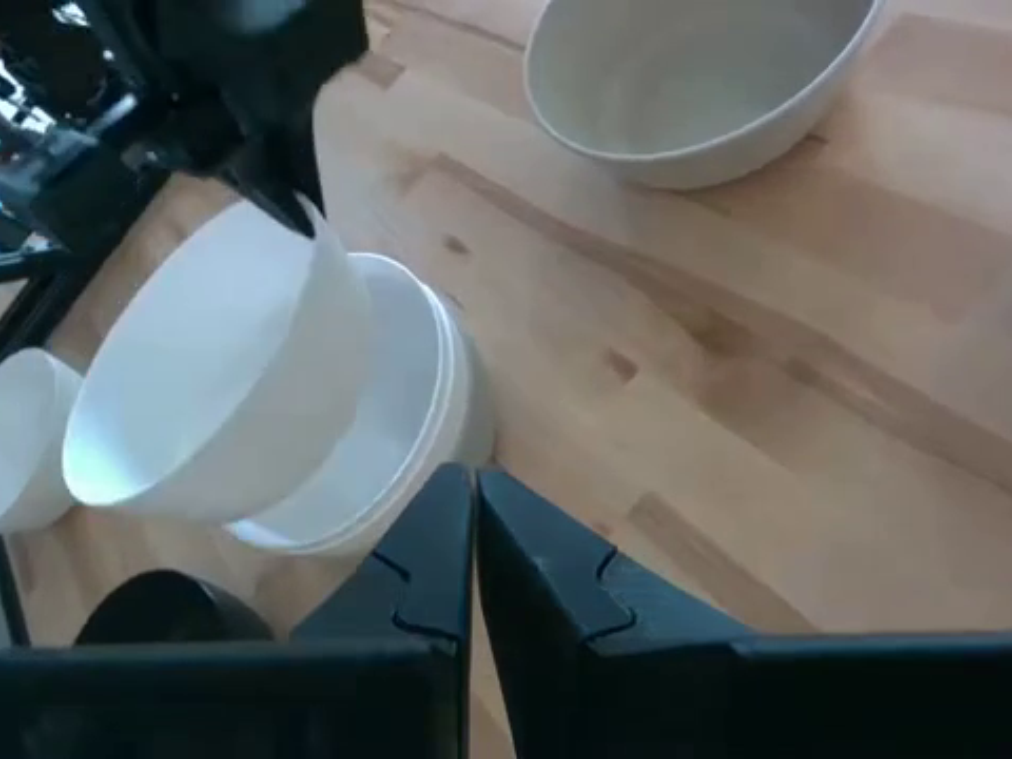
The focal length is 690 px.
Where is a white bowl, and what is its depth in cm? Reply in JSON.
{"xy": [679, 85], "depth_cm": 40.0}
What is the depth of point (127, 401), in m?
0.328
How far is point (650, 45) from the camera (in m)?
0.409
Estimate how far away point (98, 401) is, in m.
0.326
